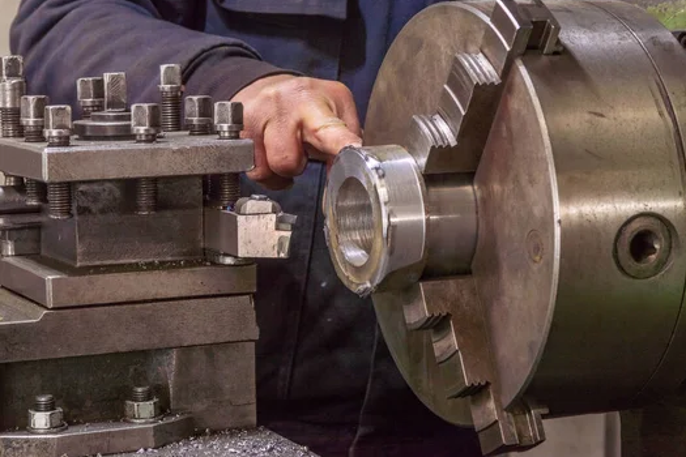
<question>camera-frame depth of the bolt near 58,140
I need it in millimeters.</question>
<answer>I'd say 1321 mm.</answer>
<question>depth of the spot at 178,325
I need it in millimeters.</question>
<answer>I'd say 1357 mm.</answer>
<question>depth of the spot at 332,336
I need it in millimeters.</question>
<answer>I'd say 1913 mm.</answer>
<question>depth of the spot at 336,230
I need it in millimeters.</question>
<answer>I'd say 1324 mm.</answer>
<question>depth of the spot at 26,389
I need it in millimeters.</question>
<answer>I'd say 1342 mm.</answer>
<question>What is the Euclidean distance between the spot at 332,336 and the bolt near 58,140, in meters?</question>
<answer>Around 0.644 m, point to point.</answer>
